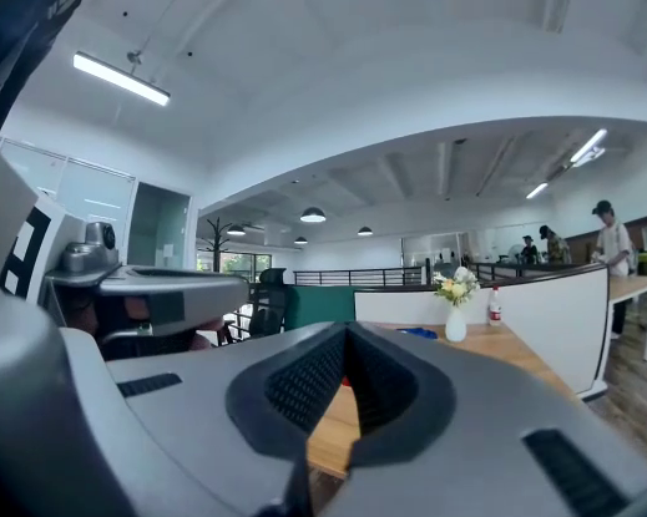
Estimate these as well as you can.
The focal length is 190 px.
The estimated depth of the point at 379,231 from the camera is 570.5 cm.
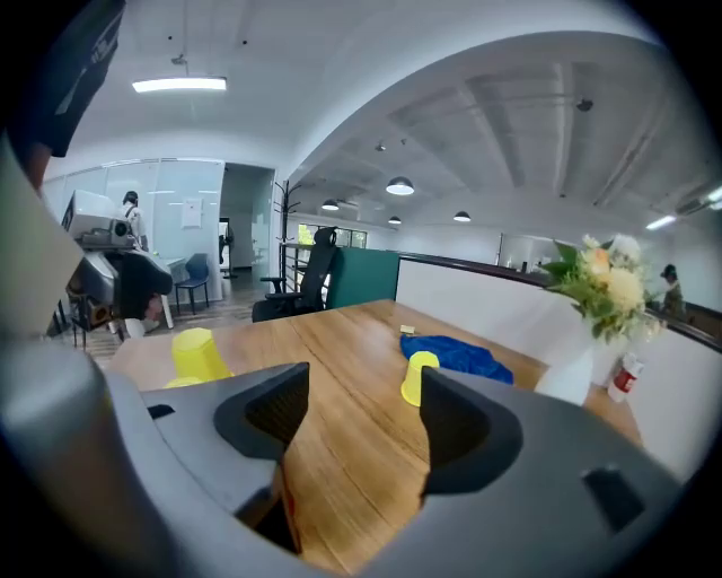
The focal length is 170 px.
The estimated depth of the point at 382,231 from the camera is 576.0 cm.
